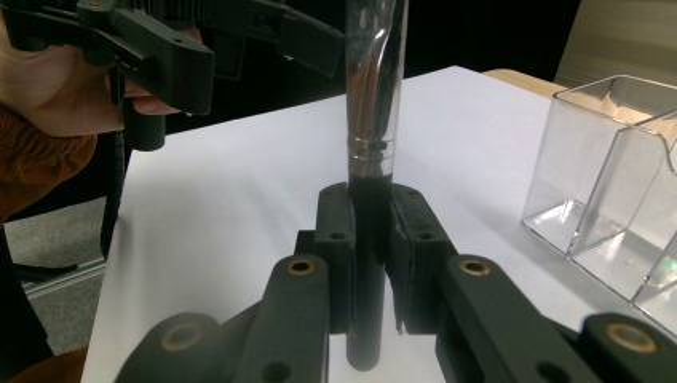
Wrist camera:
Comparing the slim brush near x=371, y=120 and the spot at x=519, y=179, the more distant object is the spot at x=519, y=179.
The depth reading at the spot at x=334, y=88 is 85.4 centimeters.
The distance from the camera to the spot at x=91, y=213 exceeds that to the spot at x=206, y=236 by 118.9 centimeters.
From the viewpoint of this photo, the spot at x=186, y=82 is 11.2 centimeters away.
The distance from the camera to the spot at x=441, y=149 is 35.8 centimeters.
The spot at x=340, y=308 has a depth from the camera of 7.6 centimeters.
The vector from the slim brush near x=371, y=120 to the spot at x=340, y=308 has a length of 4.1 centimeters.
